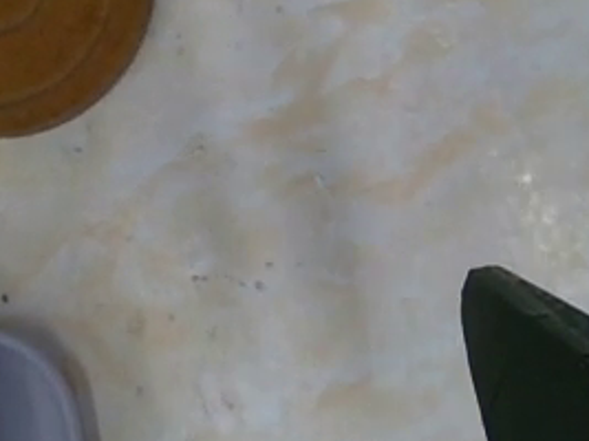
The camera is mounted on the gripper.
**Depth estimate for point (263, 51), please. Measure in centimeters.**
28.5 cm.

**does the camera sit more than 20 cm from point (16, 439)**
Yes.

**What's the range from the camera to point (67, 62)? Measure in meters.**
0.282 m.

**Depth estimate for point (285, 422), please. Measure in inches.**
11.4 in.

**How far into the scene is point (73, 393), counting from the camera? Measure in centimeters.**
29.3 cm.

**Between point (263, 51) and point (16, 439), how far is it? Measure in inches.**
6.1 in.

